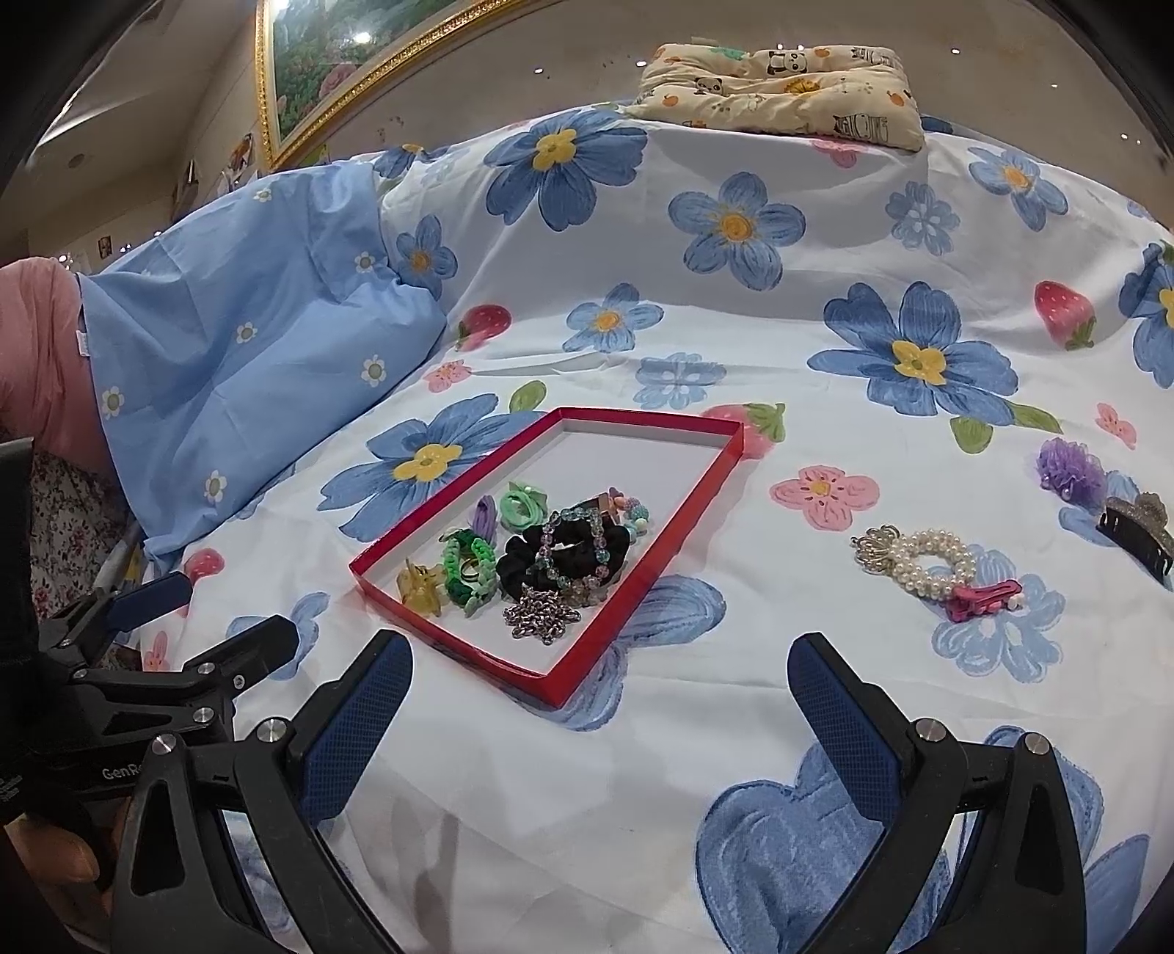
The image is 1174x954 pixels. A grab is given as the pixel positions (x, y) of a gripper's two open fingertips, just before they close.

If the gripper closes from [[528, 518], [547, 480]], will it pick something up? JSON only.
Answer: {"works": true}

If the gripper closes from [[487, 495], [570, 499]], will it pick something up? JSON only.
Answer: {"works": true}

